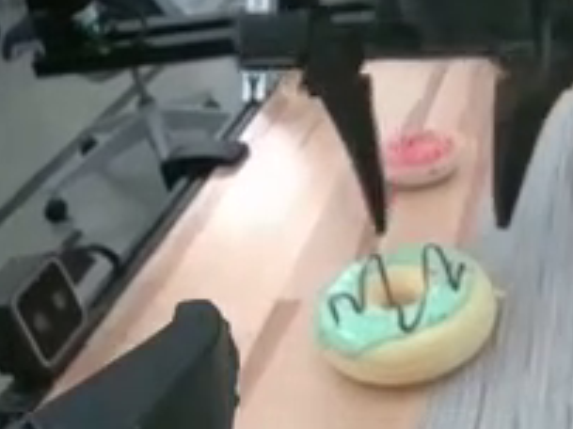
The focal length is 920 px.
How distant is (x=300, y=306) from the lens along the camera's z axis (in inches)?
18.60

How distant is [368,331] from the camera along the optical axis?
1.302ft

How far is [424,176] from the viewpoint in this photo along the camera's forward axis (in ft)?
1.781

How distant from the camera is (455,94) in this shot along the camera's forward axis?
2.137 ft

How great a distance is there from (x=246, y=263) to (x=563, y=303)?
0.598 ft

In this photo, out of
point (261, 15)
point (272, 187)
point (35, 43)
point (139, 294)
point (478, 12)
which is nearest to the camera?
point (478, 12)

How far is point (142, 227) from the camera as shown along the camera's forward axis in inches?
23.07

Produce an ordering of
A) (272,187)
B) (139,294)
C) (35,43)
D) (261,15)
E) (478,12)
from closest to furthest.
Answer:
(478,12) → (261,15) → (139,294) → (272,187) → (35,43)

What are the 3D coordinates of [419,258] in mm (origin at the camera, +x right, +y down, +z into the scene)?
(64, 21, 432)

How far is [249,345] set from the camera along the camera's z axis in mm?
455

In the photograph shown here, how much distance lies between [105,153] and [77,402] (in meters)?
2.795

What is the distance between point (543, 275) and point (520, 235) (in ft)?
0.128

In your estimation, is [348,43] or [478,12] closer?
[478,12]

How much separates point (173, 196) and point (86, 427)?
1.787 feet

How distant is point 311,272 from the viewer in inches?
19.64

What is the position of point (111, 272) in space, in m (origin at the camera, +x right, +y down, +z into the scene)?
(-0.097, 0.032, 0.532)

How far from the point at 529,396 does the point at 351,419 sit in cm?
7.6

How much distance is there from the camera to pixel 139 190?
2572 mm

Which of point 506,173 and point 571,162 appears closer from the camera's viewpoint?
point 506,173

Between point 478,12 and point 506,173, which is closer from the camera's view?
point 478,12

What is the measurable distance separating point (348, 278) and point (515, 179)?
9.2cm

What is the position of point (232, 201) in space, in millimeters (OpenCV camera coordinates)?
(-32, -8, 591)

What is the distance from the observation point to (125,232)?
0.585 metres
